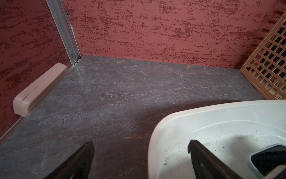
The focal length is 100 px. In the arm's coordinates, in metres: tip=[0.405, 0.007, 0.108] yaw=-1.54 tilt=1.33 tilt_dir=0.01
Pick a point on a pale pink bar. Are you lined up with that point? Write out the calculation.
Pale pink bar: pixel (39, 86)
Going straight down, the gripper lands at: (136, 172)
Gap right in the picture ≈ -0.251 m
Gap up in the picture ≈ 0.154 m
Picture right, in the arm's axes = (cos(yaw), sin(yaw)) = (cos(-1.54), sin(-1.54)) = (0.031, -1.000)
Picture up, in the arm's axes = (-sin(yaw), cos(yaw)) = (1.000, 0.031)
Move = gap right · picture right + gap up · picture up = -0.251 · (0.031, -1.000) + 0.154 · (1.000, 0.031) = (0.146, 0.256) m
New position = tip + move = (0.405, 0.007) + (0.146, 0.256) = (0.551, 0.263) m
Length of the move = √(0.146² + 0.256²) = 0.295 m
Lined up (within 0.02 m)? 0.295 ≥ 0.02, so no
